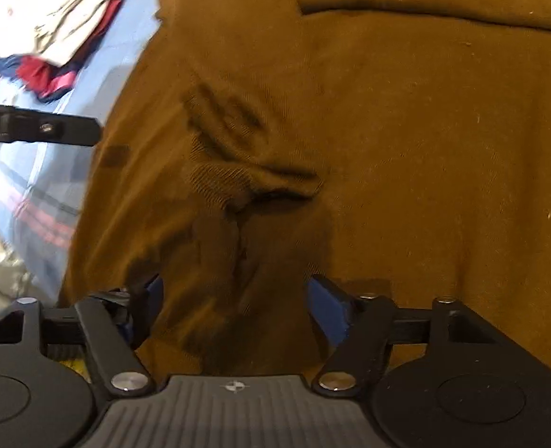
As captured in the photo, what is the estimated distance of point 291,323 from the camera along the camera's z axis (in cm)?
17.4

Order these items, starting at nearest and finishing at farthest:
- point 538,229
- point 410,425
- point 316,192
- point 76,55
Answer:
point 410,425
point 538,229
point 316,192
point 76,55

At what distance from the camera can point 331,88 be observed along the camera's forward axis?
0.614ft

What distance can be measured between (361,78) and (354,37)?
1.18 inches

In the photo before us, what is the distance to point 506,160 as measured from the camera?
0.139m

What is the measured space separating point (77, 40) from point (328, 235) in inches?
12.94

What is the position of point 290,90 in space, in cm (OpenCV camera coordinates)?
(0.9, -7.4, 18.9)

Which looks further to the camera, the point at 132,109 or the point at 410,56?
the point at 132,109

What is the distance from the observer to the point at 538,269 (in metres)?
0.124

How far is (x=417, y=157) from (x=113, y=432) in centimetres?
16.0

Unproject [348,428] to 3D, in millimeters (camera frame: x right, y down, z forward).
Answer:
(12, 33, 49)

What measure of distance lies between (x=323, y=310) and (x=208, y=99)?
0.146 m

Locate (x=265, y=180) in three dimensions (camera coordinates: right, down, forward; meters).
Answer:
(-0.005, -0.022, 0.179)

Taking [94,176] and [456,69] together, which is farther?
[94,176]

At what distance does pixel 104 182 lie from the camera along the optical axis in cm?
24.1

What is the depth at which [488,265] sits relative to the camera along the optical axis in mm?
135

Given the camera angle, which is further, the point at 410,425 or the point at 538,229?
the point at 538,229

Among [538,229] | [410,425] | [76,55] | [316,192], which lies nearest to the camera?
[410,425]

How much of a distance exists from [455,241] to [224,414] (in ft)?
0.425

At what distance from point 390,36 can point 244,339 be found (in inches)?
7.32

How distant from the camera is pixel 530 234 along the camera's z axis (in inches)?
5.04

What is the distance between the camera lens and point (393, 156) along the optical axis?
165 millimetres

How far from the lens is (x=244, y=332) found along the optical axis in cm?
18.3
